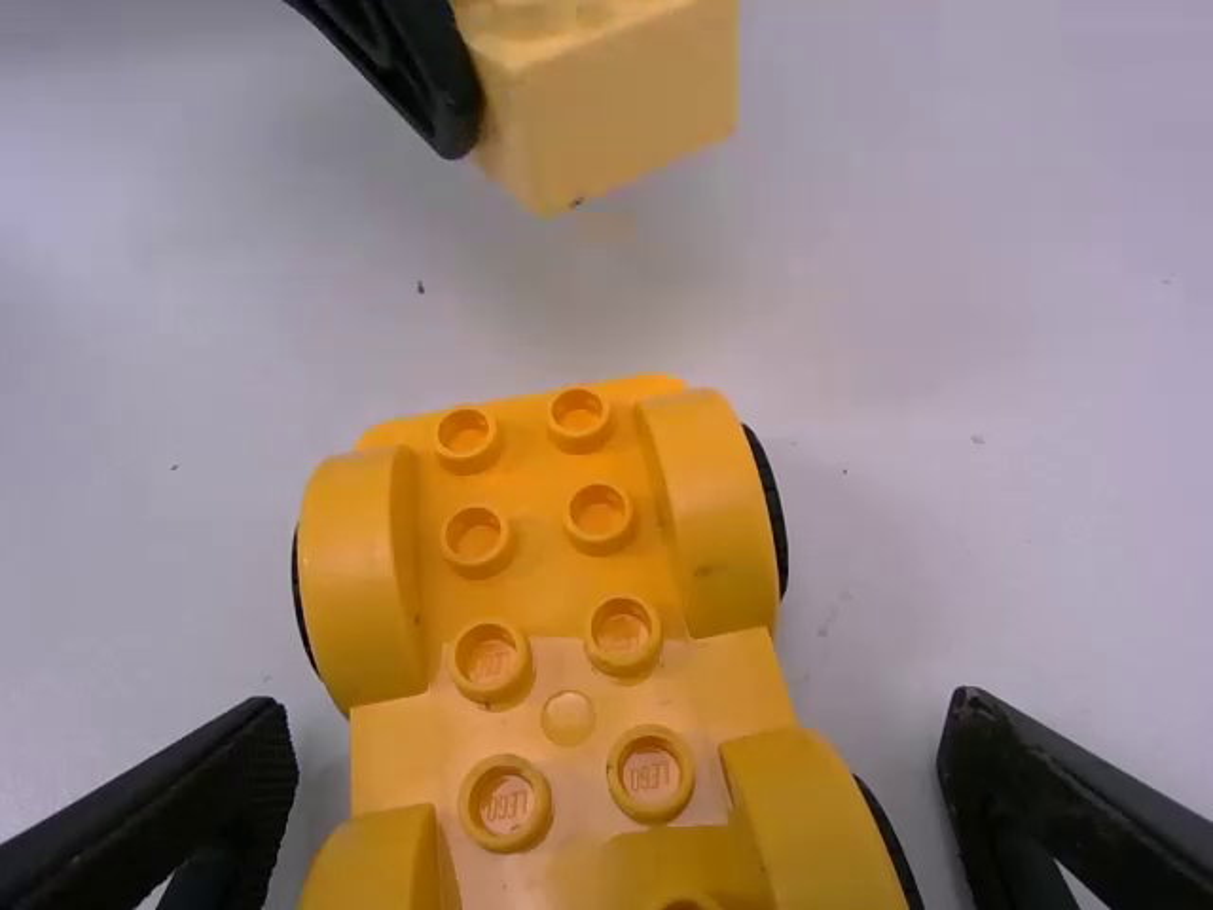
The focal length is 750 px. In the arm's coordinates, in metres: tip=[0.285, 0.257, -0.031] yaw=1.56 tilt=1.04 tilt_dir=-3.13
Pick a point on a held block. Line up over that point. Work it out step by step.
Held block: pixel (616, 93)
Where the gripper would land: (614, 736)
Offset right in the image ~ 0.003 m
Offset up in the image ~ 0.066 m
Image right, in the arm's axes = (cos(yaw), sin(yaw)) = (cos(1.56), sin(1.56)) = (0.011, 1.000)
Image up, in the arm's axes = (-sin(yaw), cos(yaw)) = (-1.000, 0.011)
Move = offset right * image right + offset up * image up = 0.003 * (0.011, 1.000) + 0.066 * (-1.000, 0.011) = (-0.066, 0.004) m
Goal = tip + move = (0.285, 0.257) + (-0.066, 0.004) = (0.219, 0.261) m
Length of the move = sqrt((-0.066)**2 + 0.004**2) = 0.066 m
Lined up before moving (within 0.02 m)? 0.066 >= 0.02, so no
